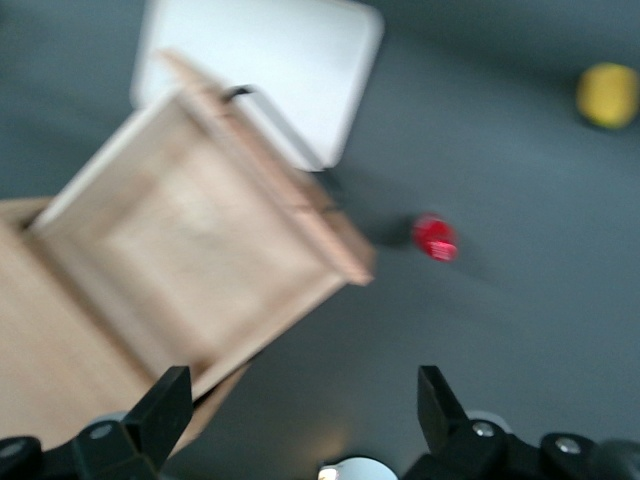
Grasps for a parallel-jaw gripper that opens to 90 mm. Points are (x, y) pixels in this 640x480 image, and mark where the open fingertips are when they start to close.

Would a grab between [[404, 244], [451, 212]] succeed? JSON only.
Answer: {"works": false, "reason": "slips"}

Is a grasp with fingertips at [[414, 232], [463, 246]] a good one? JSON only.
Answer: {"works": true}

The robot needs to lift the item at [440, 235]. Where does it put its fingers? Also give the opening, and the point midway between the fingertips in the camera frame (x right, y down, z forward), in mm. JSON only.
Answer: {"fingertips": [[414, 251], [454, 229]], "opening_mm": 59, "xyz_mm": [146, 0, 513]}

